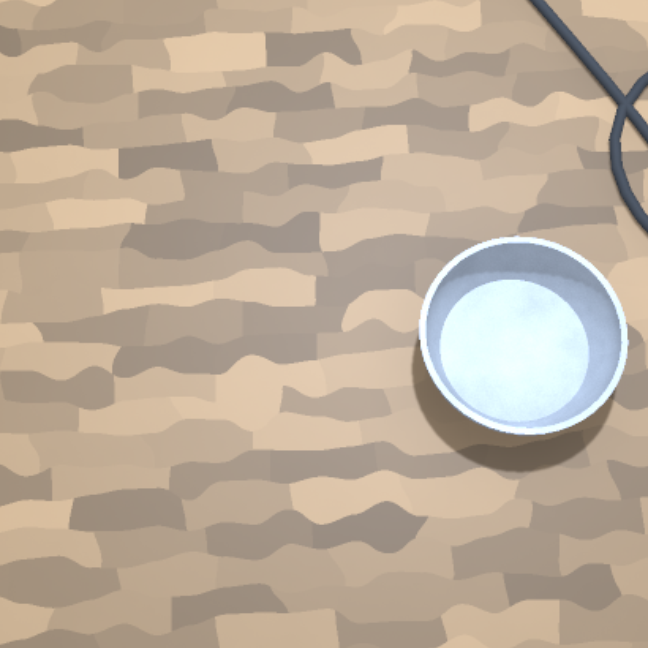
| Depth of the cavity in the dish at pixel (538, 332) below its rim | 2.9 cm |
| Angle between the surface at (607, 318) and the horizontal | 74° |
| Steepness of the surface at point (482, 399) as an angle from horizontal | 0° |
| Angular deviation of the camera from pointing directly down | 19° |
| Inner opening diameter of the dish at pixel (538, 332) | 10.2 cm |
